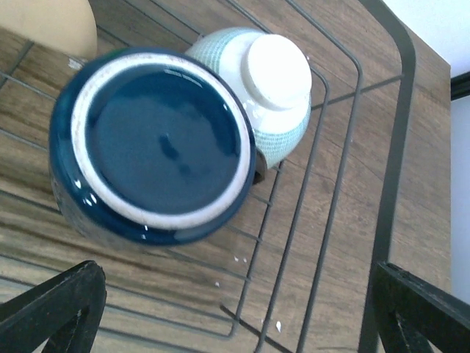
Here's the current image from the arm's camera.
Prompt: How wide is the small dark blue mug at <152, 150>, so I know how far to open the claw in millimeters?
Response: The small dark blue mug at <152, 150> is approximately 79 millimeters in width.

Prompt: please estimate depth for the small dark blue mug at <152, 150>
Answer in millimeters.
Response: Measured from the camera, the small dark blue mug at <152, 150> is 107 millimeters away.

